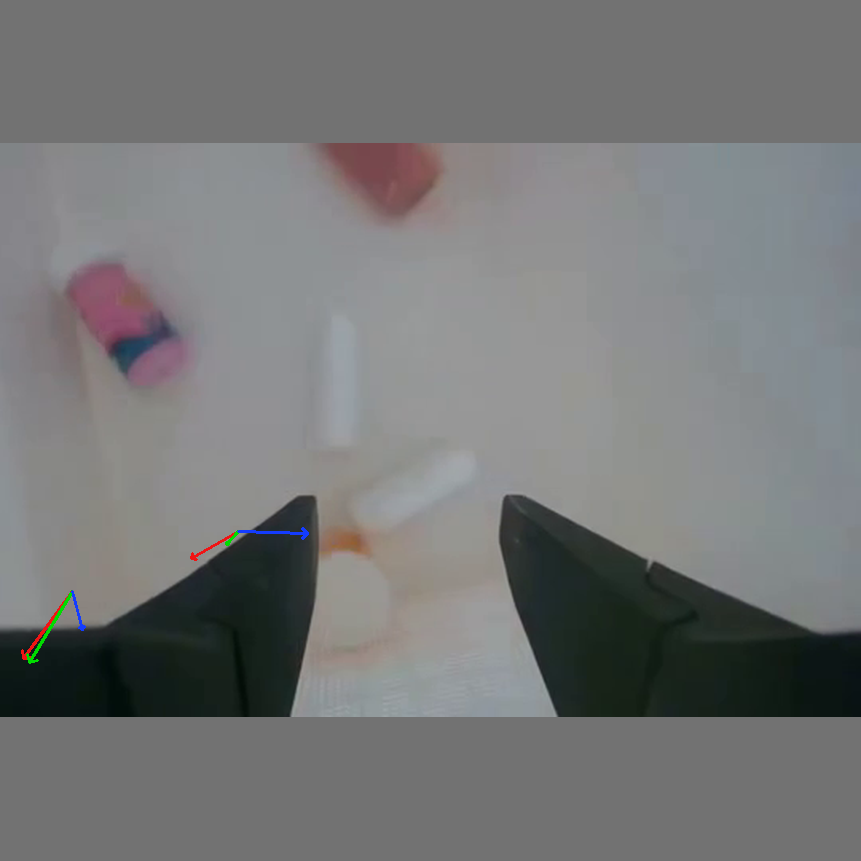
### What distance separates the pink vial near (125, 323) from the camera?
approx. 10.8 inches

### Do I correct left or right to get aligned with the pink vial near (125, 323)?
left

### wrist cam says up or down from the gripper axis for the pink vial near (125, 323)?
up

